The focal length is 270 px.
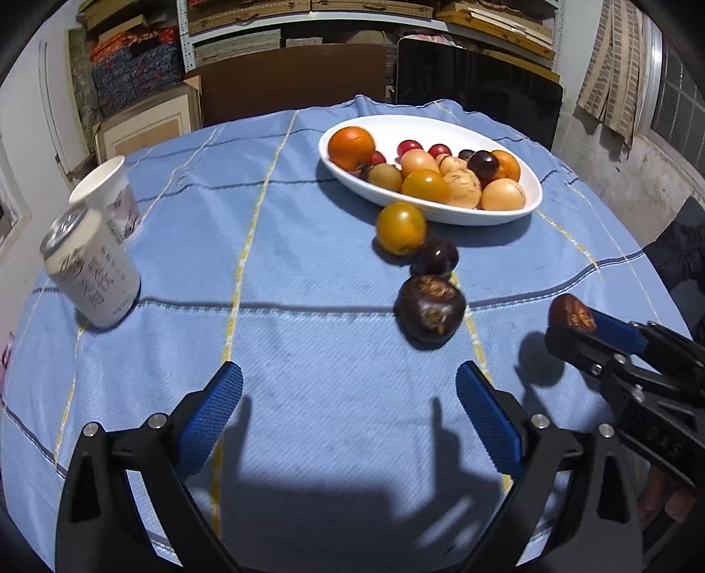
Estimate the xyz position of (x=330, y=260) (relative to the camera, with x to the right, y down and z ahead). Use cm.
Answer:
(-1.3, -2.2, 20.1)

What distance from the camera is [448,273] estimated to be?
0.582 feet

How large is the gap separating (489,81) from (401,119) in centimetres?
169.4

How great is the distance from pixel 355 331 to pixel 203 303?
4.35 inches

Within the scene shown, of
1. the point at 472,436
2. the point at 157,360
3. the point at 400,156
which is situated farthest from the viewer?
the point at 400,156

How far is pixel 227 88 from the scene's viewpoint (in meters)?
0.852

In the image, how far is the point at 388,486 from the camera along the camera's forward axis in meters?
0.109

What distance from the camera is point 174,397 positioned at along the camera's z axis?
0.133 metres

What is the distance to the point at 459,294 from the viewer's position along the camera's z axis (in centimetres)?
15.6

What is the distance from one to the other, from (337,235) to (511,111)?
1721 millimetres

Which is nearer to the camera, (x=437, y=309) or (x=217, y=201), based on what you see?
(x=437, y=309)

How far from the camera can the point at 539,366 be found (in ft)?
0.477

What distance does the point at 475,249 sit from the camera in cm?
21.2

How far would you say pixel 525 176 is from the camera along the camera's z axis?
259 millimetres

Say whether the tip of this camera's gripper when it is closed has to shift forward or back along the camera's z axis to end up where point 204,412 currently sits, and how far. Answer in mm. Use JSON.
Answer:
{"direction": "back", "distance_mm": 54}

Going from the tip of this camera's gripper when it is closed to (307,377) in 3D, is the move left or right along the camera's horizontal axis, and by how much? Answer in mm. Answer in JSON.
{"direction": "left", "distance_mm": 23}

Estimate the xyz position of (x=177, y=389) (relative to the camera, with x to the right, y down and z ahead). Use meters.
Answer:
(-0.106, 0.062, 0.136)

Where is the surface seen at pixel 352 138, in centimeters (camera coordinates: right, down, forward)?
(0.4, -13.5, 21.4)

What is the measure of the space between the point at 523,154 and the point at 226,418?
0.526 metres

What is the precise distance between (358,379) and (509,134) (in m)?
0.566

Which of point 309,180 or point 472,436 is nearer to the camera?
point 472,436

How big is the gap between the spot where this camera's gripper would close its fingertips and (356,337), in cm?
3.3

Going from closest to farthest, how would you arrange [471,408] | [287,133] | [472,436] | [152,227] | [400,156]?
1. [471,408]
2. [472,436]
3. [152,227]
4. [400,156]
5. [287,133]

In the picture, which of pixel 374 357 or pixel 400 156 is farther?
pixel 400 156

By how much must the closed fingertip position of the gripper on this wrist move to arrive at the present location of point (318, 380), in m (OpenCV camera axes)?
(-0.017, 0.016, 0.015)

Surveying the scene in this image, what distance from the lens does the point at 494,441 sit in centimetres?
7.1

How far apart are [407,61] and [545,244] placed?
3054mm
